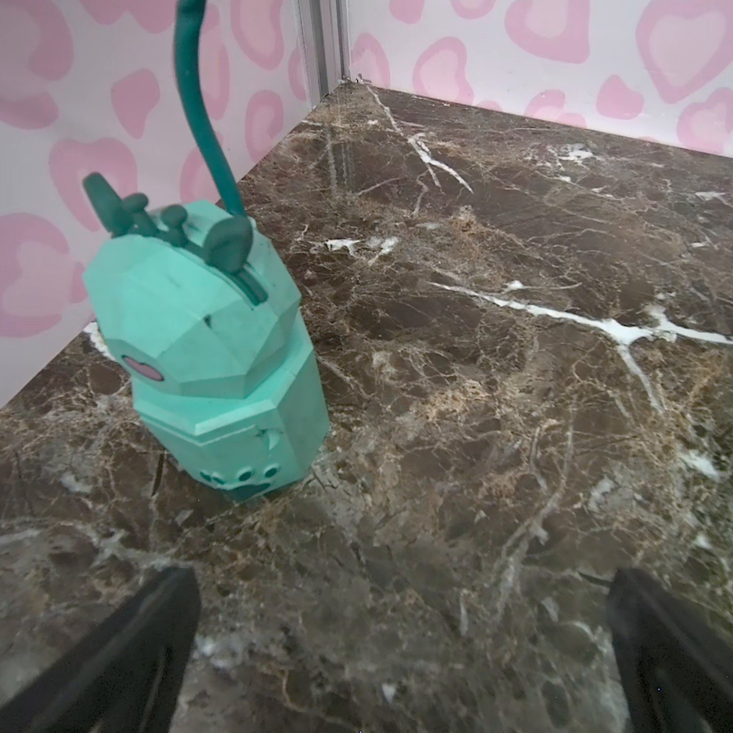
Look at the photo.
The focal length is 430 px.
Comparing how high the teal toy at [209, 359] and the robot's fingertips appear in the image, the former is higher.
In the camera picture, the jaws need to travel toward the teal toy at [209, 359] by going up.
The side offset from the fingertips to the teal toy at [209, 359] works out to 2.0 inches left.
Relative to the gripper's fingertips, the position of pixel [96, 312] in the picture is higher.
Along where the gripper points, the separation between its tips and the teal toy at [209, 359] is 1.5 inches.
